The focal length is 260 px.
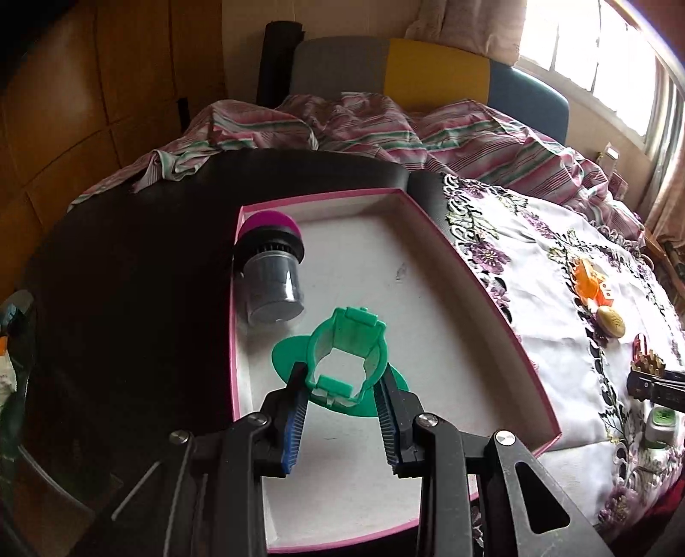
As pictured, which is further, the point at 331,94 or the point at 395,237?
the point at 331,94

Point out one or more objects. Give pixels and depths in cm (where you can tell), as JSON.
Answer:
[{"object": "striped blanket", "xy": [385, 129], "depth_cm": 56.0}, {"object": "magenta cap", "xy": [271, 220], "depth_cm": 20.3}, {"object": "green plastic ring holder", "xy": [348, 356]}, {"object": "pink-rimmed white tray", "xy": [484, 300], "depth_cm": 18.9}]

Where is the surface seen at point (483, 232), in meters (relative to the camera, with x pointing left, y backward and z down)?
(-0.189, -0.302, -0.089)

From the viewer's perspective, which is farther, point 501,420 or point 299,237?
point 299,237

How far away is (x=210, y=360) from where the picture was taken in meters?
0.18

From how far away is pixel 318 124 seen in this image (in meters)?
0.62

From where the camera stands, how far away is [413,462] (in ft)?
0.22

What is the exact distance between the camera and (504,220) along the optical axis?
0.34 metres

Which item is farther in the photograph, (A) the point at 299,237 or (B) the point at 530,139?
(B) the point at 530,139

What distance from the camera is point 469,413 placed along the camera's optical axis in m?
0.15

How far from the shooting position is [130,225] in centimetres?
31.5

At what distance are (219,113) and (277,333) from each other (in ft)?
2.23

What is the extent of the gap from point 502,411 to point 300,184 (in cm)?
38.2

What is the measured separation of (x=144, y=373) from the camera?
0.17 meters

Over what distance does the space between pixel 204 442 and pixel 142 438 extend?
137mm

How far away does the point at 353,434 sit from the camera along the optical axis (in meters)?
0.15

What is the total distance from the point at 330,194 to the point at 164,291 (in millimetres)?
209

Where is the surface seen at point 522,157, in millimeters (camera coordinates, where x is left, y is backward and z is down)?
(-464, -477, -362)
